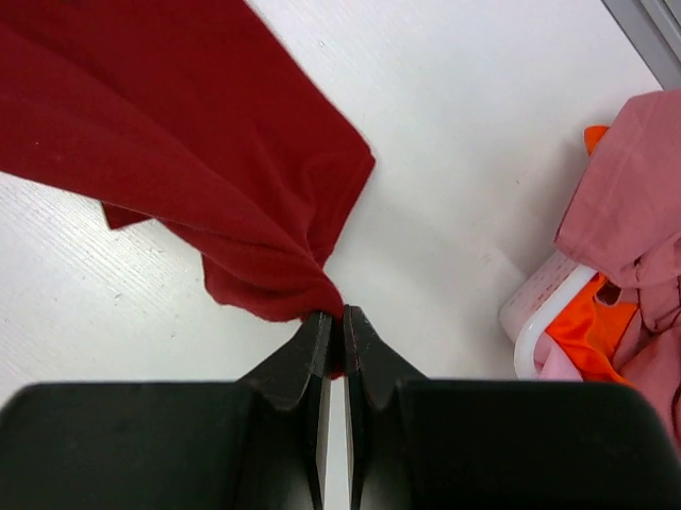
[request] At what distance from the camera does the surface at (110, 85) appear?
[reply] I'd estimate 293 millimetres.
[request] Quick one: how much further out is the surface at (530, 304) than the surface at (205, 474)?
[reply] 307 millimetres.
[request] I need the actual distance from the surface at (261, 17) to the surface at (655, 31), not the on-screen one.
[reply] They're about 360 millimetres apart.
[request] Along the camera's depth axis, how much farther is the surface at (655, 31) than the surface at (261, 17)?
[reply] Looks like 56 millimetres.
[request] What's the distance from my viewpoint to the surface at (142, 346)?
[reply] It's about 348 millimetres away.
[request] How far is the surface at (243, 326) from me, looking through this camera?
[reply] Looks like 359 millimetres.
